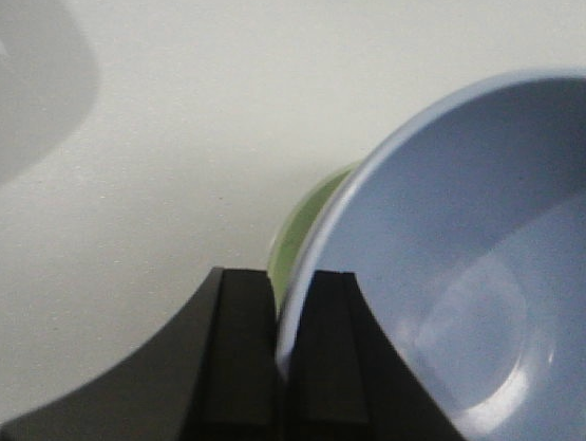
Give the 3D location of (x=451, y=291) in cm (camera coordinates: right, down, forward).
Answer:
(5.0, 2.2, 16.7)

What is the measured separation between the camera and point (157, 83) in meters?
0.295

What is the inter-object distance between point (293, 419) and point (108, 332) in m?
0.222

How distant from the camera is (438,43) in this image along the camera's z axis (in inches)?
12.25

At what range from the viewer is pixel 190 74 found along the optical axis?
0.297m

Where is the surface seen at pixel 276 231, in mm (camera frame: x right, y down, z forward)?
(-10, 6, 291)

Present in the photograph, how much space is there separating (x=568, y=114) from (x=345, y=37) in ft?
0.644

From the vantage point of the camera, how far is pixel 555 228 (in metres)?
0.162

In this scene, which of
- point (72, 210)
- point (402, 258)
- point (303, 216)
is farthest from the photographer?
point (72, 210)

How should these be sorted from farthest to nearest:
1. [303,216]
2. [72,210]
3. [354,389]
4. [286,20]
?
[286,20] → [72,210] → [303,216] → [354,389]

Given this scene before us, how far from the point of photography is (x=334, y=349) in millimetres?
90

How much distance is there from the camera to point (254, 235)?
290mm

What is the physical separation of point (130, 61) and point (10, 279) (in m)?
0.136

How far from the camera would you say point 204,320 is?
9.3 cm

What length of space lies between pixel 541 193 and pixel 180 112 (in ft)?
0.665

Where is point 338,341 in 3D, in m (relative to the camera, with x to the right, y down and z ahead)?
(0.008, 0.021, 0.092)

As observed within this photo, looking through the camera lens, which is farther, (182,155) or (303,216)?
(182,155)

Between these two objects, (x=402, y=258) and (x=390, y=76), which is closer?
(x=402, y=258)

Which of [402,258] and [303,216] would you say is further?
[303,216]

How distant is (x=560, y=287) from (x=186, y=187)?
7.61 inches

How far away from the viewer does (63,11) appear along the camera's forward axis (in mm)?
295

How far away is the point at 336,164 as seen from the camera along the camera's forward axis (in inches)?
11.72

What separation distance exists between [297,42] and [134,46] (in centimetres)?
9.5
